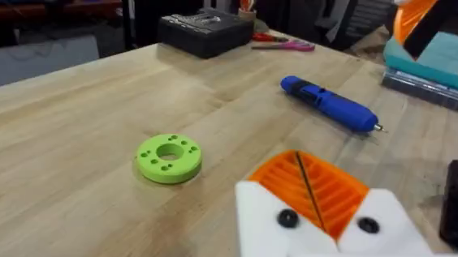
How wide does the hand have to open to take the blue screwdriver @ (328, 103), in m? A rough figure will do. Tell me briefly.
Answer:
The width of the blue screwdriver @ (328, 103) is 0.04 metres.
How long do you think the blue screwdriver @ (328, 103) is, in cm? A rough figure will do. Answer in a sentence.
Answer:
The longest measurement of the blue screwdriver @ (328, 103) is around 21 centimetres.
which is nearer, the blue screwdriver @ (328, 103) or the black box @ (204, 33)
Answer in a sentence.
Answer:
Of the blue screwdriver @ (328, 103) and the black box @ (204, 33), the camera is closer to the blue screwdriver.
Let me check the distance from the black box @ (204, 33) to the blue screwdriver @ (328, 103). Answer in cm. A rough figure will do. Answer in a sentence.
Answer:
Taking depth into account, the black box @ (204, 33) and the blue screwdriver @ (328, 103) are 34 centimetres apart.
